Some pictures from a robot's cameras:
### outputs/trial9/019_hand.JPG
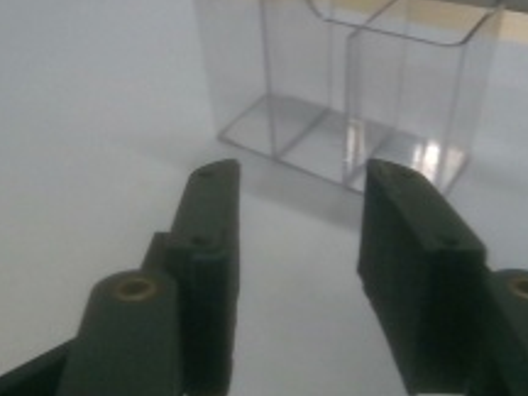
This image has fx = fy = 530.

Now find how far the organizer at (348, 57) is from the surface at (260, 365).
12 centimeters
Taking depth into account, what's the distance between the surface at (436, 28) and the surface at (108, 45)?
26 centimeters
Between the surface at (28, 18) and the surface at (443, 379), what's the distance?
47 centimeters
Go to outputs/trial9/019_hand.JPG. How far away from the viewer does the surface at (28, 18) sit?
45 centimeters
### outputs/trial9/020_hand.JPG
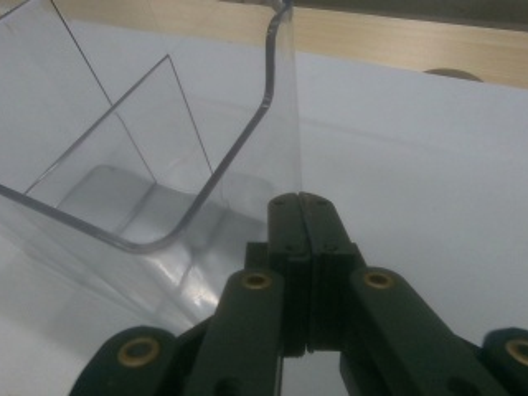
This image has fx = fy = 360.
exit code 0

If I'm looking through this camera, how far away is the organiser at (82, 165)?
20 centimeters
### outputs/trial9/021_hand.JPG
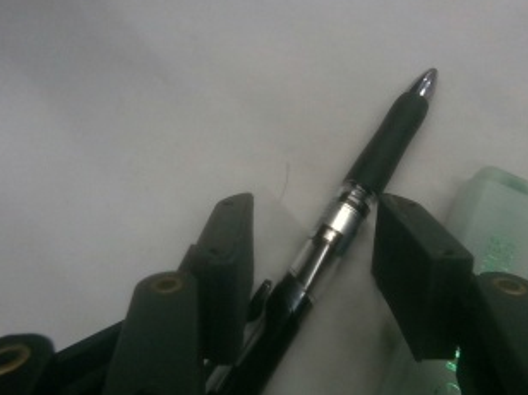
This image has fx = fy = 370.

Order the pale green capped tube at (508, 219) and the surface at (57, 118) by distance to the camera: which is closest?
The pale green capped tube at (508, 219)
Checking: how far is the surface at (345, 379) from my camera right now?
10 centimeters
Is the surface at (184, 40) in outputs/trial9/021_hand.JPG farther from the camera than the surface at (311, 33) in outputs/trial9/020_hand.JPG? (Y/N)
N
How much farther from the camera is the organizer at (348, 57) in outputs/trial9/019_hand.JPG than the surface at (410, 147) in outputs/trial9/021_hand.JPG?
9 centimeters
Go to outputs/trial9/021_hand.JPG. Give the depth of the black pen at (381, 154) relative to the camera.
10 centimeters
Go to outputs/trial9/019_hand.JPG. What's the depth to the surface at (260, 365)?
20 centimeters
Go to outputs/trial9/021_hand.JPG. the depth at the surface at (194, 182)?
12 centimeters
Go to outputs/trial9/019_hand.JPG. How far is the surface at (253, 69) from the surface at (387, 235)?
18 centimeters
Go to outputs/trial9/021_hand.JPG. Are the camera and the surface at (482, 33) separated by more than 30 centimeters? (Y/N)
N
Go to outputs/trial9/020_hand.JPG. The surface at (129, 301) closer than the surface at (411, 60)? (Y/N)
Y
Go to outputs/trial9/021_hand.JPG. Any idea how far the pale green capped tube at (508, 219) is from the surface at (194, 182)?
9 centimeters
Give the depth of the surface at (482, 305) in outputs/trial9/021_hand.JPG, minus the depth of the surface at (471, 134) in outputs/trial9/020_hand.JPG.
-13 centimeters
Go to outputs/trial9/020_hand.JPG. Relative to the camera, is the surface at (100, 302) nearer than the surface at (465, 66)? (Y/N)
Y
